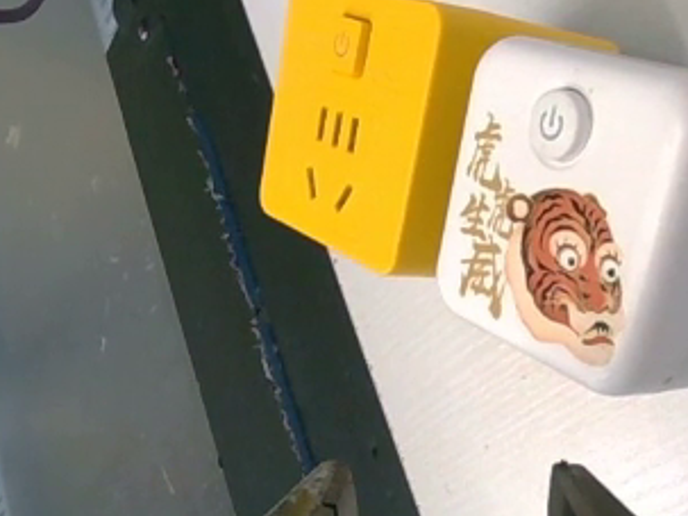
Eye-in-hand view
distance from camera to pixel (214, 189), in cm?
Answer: It's about 45.8 cm away.
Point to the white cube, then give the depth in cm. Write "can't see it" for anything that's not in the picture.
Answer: (645, 212), 15.6 cm
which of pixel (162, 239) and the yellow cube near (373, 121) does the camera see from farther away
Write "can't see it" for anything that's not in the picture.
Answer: It would be pixel (162, 239).
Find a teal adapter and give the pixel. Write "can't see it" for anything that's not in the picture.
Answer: can't see it
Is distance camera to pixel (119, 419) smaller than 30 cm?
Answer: No.
